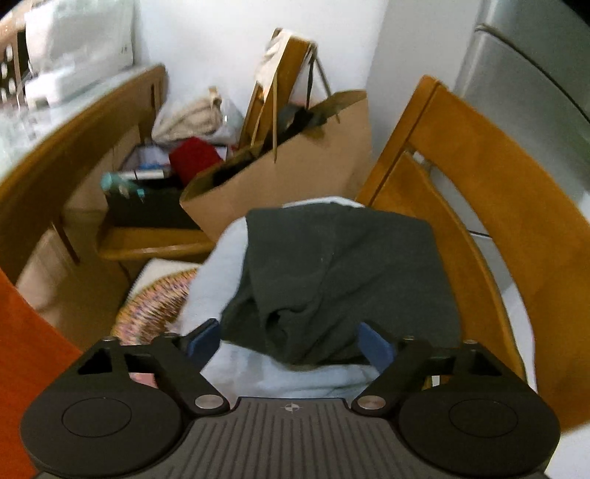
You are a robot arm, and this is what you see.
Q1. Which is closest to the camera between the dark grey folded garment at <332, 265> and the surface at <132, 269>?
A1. Pretty sure it's the dark grey folded garment at <332, 265>.

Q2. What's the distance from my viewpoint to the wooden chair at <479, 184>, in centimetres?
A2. Around 23.8 cm.

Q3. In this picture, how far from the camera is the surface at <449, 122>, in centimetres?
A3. Close to 27.0 cm.

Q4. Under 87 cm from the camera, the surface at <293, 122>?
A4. yes

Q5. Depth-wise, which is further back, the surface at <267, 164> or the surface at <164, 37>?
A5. That's the surface at <164, 37>.

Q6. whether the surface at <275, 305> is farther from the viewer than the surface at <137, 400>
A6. yes

